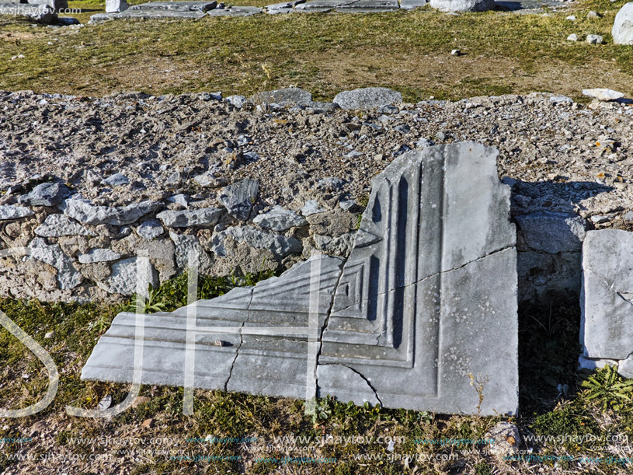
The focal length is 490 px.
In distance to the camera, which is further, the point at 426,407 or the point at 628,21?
the point at 628,21

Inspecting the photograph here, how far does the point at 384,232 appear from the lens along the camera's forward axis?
269 cm

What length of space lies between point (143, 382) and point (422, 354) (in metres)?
1.55

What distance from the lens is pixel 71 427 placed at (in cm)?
255

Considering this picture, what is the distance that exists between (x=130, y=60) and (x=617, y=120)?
228 inches

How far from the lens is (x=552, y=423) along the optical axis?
7.94 feet

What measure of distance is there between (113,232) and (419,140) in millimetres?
2296

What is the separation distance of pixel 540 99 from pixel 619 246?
2.07 metres

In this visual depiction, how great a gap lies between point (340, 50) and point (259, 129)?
3.41 m

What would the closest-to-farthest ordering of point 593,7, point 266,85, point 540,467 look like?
point 540,467, point 266,85, point 593,7

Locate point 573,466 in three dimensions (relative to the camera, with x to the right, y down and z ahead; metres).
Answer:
(1.20, 1.07, 2.25)

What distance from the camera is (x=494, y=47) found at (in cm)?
661

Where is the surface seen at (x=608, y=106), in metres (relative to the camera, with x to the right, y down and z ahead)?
(2.52, -1.13, 4.17)

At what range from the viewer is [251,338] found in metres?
2.78

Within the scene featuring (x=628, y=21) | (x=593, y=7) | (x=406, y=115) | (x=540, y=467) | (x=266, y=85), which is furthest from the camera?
(x=593, y=7)

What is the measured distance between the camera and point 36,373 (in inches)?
114

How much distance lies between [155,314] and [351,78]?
379cm

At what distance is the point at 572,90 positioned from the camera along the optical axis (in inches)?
196

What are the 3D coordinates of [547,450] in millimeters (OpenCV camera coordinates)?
(1105, 1019, 2316)

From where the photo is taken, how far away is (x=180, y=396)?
8.74ft

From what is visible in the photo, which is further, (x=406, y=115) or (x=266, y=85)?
(x=266, y=85)

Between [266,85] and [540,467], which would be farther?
[266,85]

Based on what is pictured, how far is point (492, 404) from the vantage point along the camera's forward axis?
8.07 ft
